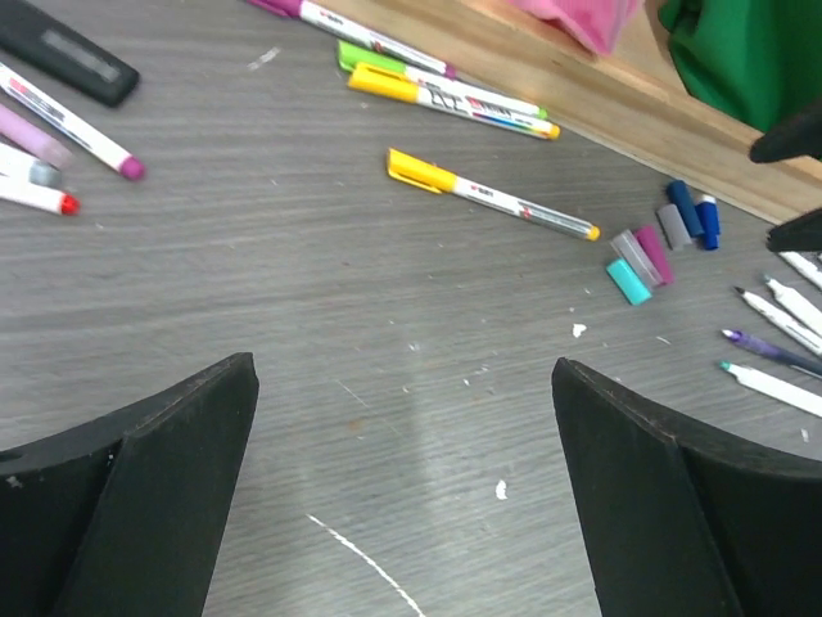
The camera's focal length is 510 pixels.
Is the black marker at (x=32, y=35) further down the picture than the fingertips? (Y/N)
N.
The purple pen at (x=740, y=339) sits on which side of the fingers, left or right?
Right.
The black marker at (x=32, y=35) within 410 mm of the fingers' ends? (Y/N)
Y.
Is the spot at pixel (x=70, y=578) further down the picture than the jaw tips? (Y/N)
Y.
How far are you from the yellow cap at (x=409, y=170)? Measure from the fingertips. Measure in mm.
166 mm.
